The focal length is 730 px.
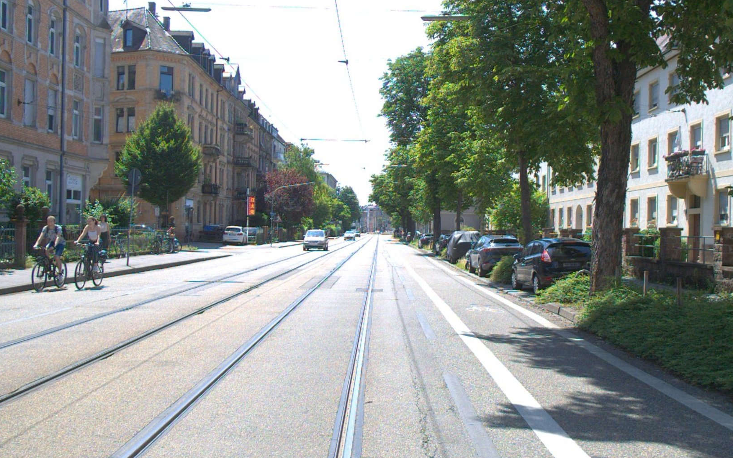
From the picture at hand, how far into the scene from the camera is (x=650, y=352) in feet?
30.9

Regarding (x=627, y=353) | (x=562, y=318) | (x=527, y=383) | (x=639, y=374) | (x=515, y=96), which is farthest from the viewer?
(x=515, y=96)

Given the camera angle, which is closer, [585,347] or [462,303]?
[585,347]

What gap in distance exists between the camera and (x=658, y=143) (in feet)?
125

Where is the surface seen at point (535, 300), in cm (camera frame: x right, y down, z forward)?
(395, 158, 1686)

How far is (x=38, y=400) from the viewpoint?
6.23 m

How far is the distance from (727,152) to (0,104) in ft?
106

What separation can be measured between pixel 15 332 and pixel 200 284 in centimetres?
923

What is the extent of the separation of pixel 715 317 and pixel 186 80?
2385 inches

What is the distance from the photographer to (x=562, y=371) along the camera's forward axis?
27.0 ft

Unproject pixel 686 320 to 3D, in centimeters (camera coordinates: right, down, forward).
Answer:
(407, 111, 915)

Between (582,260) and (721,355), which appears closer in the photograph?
(721,355)

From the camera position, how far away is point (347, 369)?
8.00 m

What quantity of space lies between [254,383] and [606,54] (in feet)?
42.7

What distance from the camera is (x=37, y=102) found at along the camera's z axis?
36.9 meters

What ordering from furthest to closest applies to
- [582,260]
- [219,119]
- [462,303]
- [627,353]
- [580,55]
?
[219,119], [582,260], [580,55], [462,303], [627,353]

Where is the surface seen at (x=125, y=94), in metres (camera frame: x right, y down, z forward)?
(-20.62, -11.01, 62.75)

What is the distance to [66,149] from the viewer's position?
1579 inches

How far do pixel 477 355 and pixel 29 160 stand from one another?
33203mm

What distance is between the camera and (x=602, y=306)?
39.5 ft

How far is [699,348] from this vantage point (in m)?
8.36

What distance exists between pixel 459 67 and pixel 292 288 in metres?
8.69

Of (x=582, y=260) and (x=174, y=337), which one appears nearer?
(x=174, y=337)
